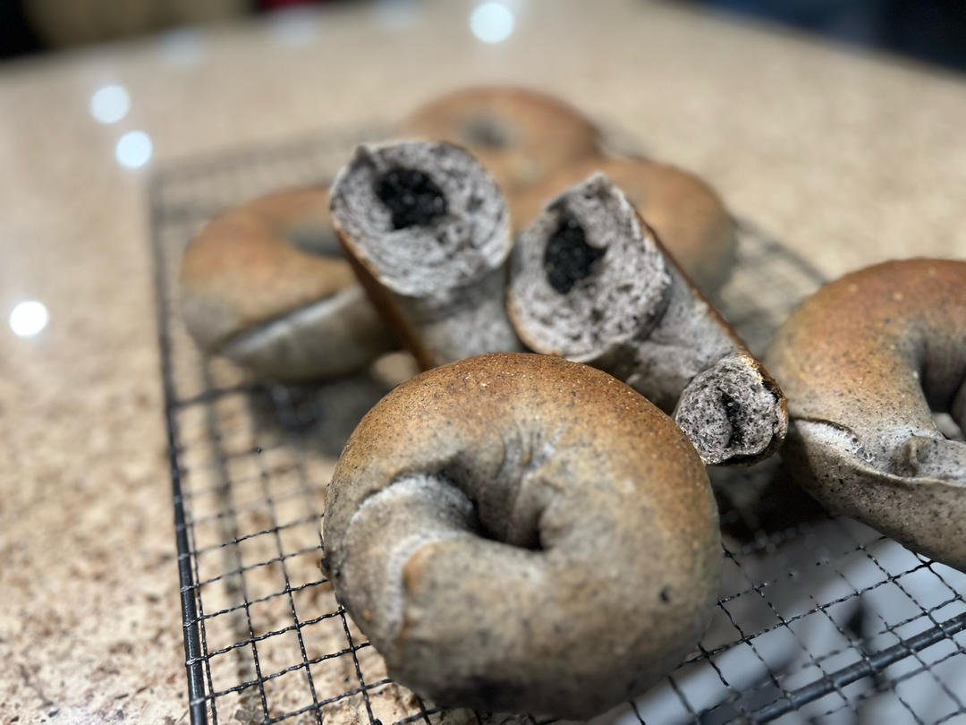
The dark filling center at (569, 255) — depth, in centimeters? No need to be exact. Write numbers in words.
twenty-nine centimetres
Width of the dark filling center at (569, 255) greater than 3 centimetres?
no
